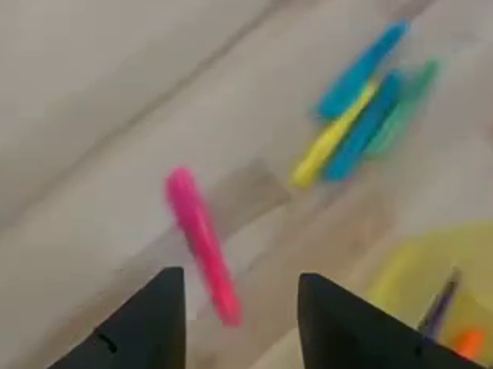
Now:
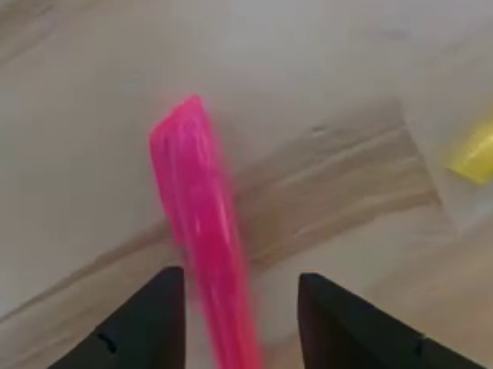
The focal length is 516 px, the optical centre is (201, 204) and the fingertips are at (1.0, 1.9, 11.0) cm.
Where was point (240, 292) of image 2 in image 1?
[215, 256]
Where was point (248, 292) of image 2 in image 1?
[218, 255]
